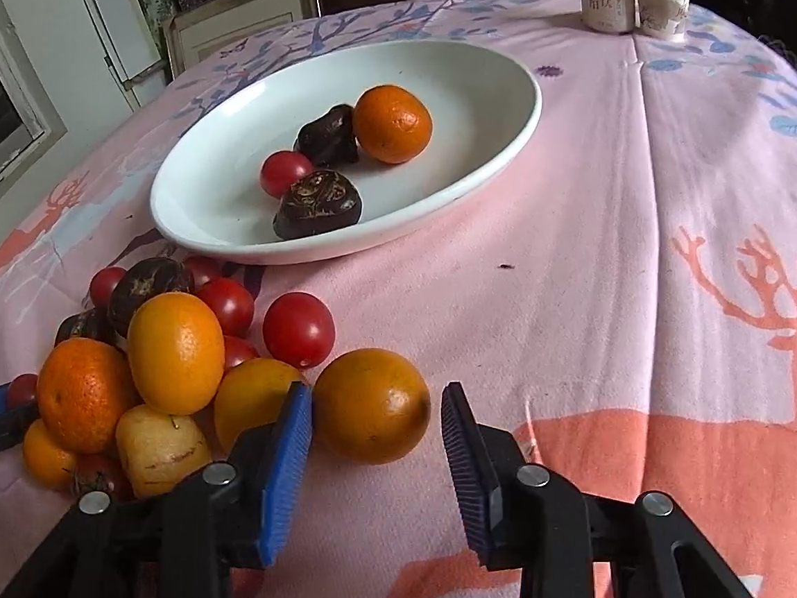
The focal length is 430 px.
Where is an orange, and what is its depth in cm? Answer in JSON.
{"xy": [371, 403], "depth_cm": 11.7}
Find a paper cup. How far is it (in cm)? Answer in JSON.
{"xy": [664, 1], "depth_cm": 29.5}
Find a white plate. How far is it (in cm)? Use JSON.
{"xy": [209, 160], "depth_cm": 29.8}
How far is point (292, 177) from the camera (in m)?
0.228
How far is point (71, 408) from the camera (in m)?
0.125
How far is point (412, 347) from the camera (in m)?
0.166
